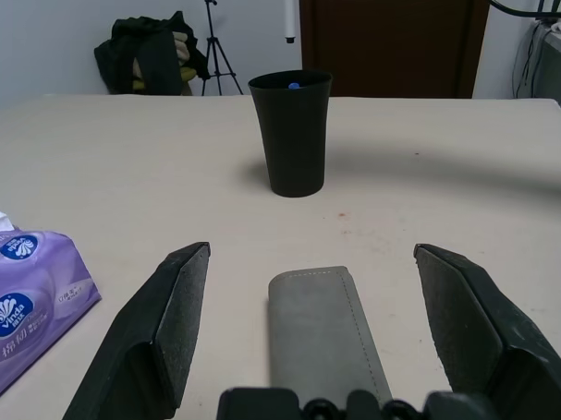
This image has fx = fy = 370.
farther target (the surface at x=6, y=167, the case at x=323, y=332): the surface at x=6, y=167
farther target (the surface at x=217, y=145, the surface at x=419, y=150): the surface at x=217, y=145
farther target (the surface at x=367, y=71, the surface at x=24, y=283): the surface at x=367, y=71
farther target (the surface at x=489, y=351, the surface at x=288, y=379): the surface at x=288, y=379
